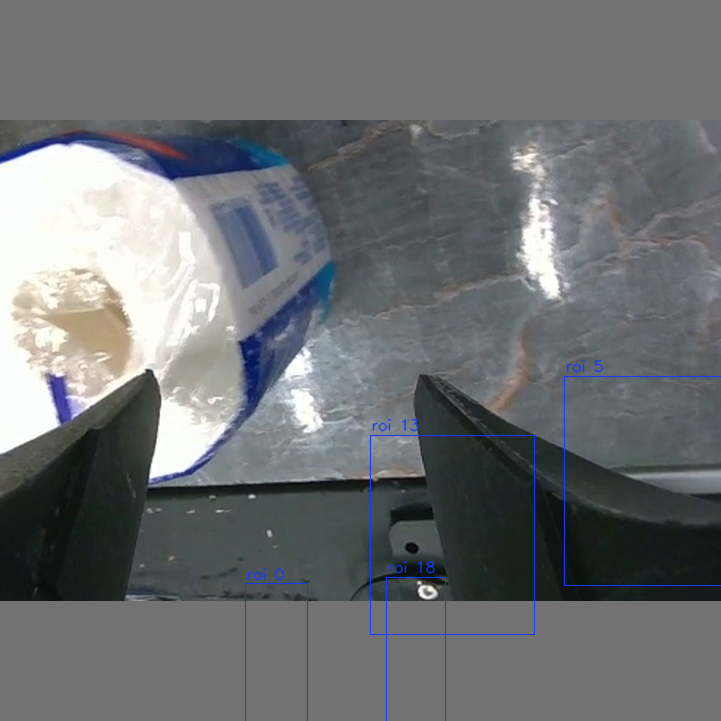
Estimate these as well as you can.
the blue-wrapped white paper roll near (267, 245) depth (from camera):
17 cm
